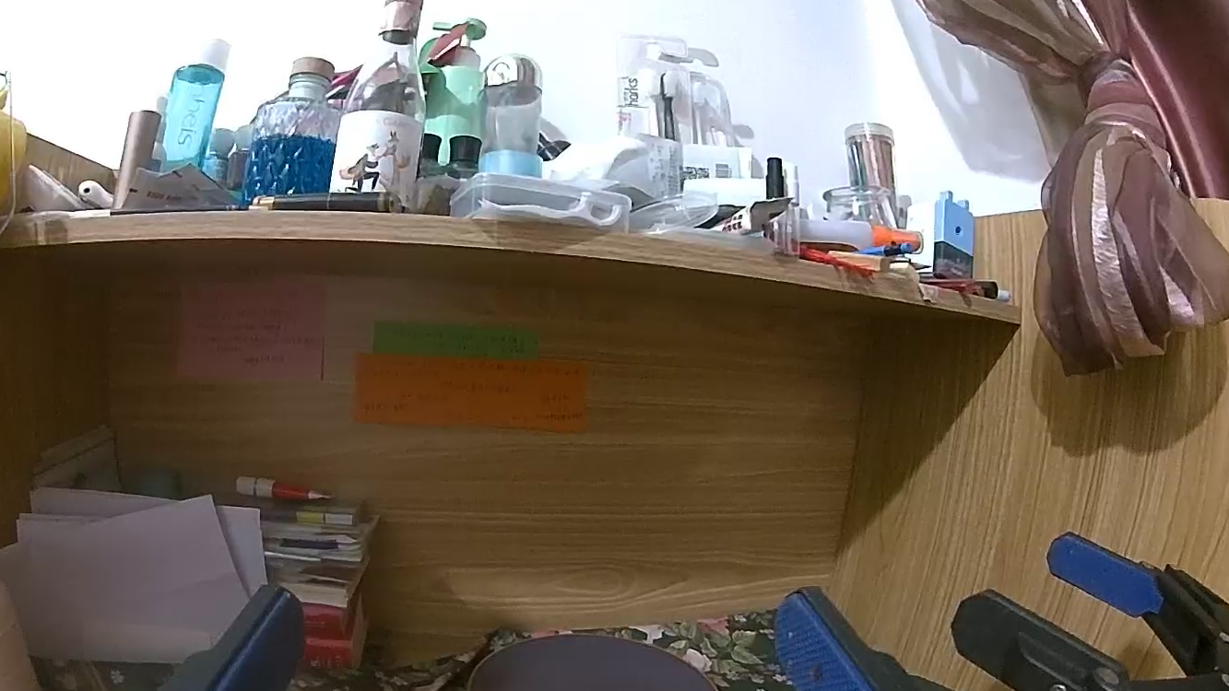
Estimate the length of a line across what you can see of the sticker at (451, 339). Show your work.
Real size ≈ 14.4 cm
Edge pixels: (374, 336), (538, 344)
Size in pixels = √((538 - 374)² + (344 - 336)²) = 164 px
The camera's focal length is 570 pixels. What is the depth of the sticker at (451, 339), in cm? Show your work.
Depth = focal length × real size / size in pixels = 570 × 14.4 / 164 = 50.0 cm
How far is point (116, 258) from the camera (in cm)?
29.7
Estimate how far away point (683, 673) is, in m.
0.439
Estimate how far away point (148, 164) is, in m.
0.266
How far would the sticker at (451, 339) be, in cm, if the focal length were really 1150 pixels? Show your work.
Depth = focal length × real size / size in pixels = 1150 × 14.4 / 164 = 101.0 cm
